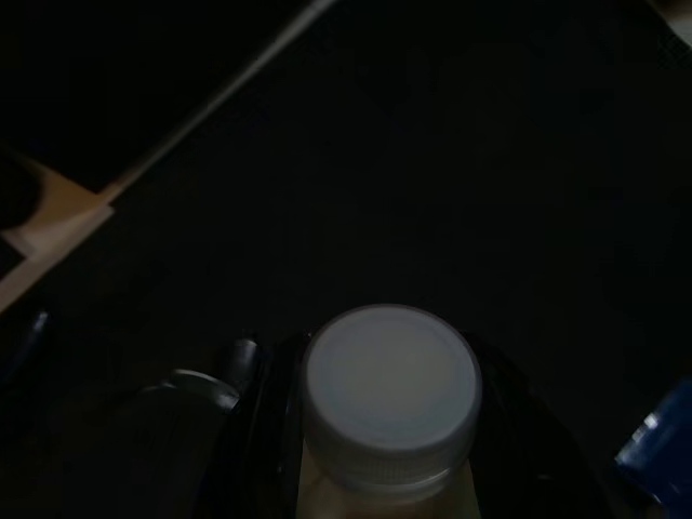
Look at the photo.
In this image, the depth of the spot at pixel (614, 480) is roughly 572 millimetres.
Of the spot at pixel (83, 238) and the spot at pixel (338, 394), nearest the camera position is the spot at pixel (338, 394).
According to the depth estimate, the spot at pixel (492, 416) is 78 millimetres from the camera.
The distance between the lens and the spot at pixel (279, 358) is 89 millimetres.
